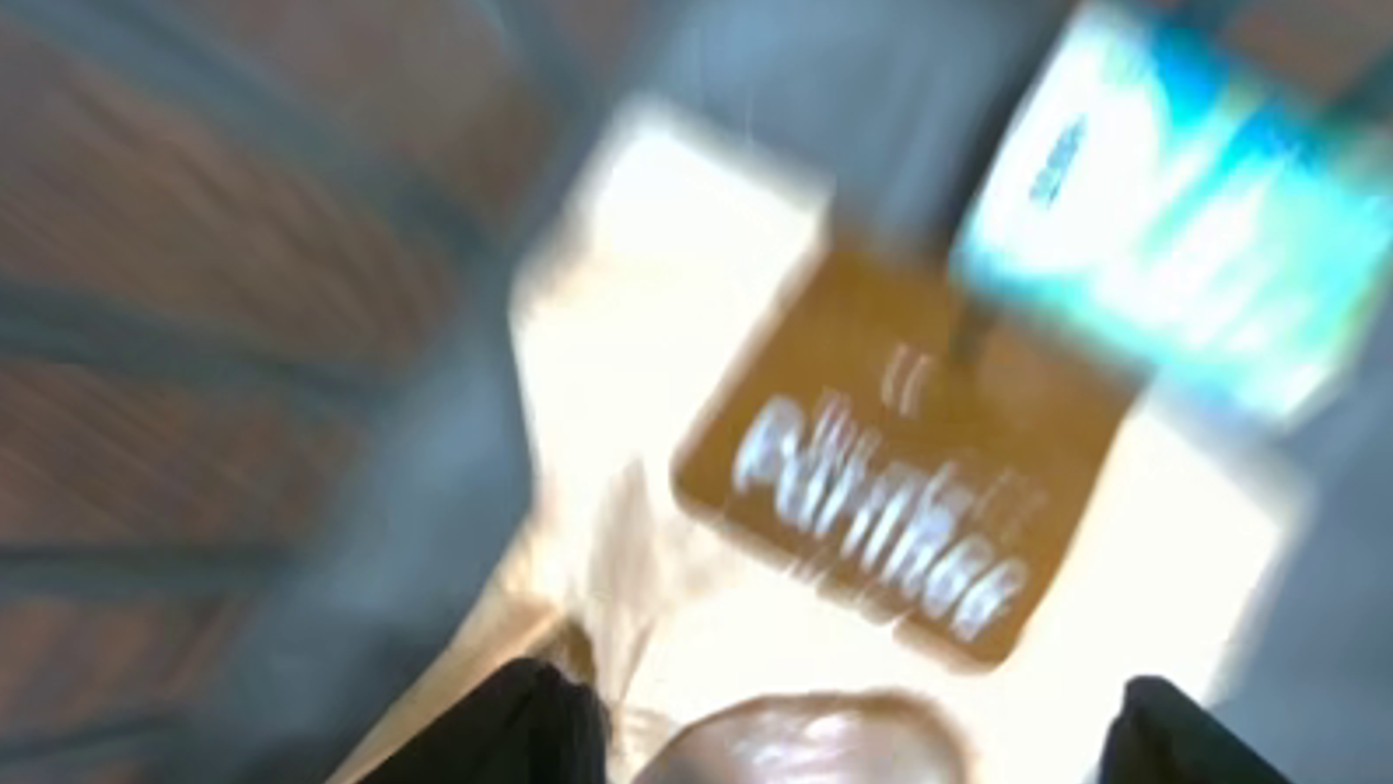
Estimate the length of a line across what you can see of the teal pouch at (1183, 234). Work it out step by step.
Physical span ≈ 6.1 cm
Opposite edges: (1118, 354), (1269, 81)
Span in pixels = √((1269 − 1118)² + (354 − 81)²) = 312 px
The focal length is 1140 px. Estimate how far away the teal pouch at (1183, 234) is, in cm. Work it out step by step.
Distance = focal length × physical span ÷ span in pixels = 1140 × 6.1 ÷ 312 = 22.3 cm
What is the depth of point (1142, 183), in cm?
22.1
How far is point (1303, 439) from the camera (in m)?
0.24
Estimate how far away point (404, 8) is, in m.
0.17
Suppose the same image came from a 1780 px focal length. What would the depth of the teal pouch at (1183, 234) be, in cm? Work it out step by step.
Distance = focal length × physical span ÷ span in pixels = 1780 × 6.1 ÷ 312 = 34.8 cm
